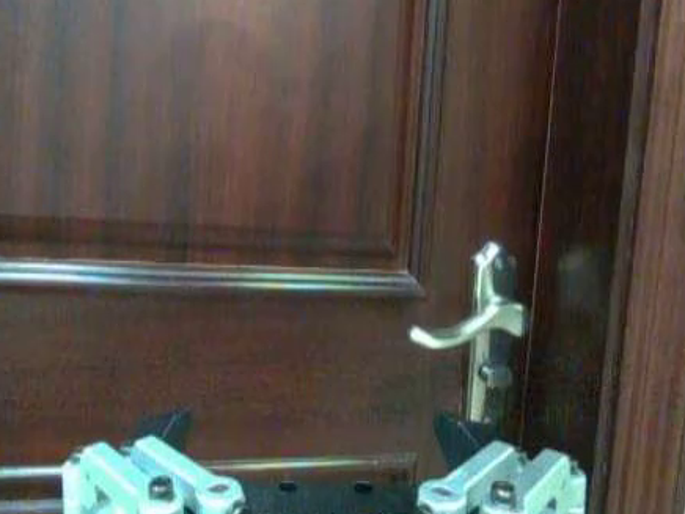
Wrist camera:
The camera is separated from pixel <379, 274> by 19in.
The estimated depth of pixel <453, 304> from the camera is 20in.
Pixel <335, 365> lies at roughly 19in from the camera.
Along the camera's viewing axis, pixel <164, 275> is 17in out.
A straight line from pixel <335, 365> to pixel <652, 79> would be 12in long.
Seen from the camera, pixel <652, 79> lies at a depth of 17in.
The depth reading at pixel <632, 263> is 17in.
